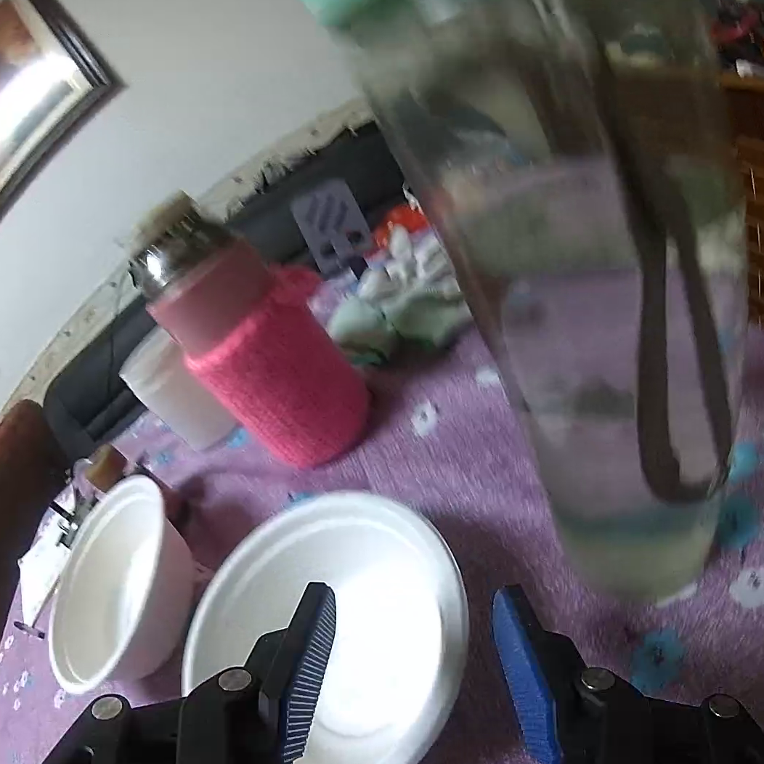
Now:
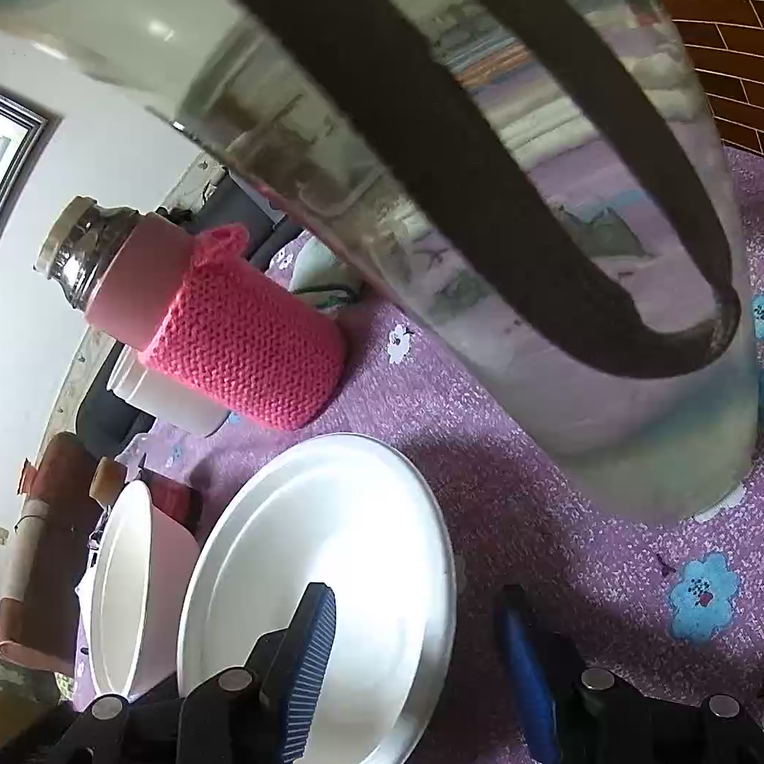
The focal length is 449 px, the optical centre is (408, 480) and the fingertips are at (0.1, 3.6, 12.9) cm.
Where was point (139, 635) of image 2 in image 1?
[126, 632]
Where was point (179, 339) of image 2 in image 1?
[240, 362]
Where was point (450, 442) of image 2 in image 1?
[466, 514]
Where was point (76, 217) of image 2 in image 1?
[176, 214]
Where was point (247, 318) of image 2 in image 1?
[303, 360]
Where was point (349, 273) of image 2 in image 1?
[391, 341]
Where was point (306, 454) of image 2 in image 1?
[334, 503]
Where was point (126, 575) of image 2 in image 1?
[104, 565]
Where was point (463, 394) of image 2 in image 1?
[483, 477]
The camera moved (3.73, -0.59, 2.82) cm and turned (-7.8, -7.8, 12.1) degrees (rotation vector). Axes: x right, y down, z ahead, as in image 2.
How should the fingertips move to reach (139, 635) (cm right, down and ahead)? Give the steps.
Same point in image 1: (126, 632)
Lens distortion: too large to triangulate
Depth ≈ 18.1 cm
Right of the camera ≈ -13.1 cm
Down from the camera ≈ 7.6 cm
From the fingertips = (right, down, depth) - fingertips = (-13.1, 7.6, 18.1) - (0.1, 3.6, 12.9) = (-13.2, 4.0, 5.2) cm
Would closing now pinch that exact spot? no
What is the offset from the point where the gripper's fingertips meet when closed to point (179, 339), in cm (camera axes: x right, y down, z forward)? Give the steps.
Same point in image 1: (240, 362)
Lens distortion: too large to triangulate
Depth ≈ 18.5 cm
Right of the camera ≈ -10.9 cm
Down from the camera ≈ -6.7 cm
From the fingertips = (right, down, depth) - fingertips = (-10.9, -6.7, 18.5) - (0.1, 3.6, 12.9) = (-11.0, -10.3, 5.6) cm
Would closing now pinch that exact spot? no
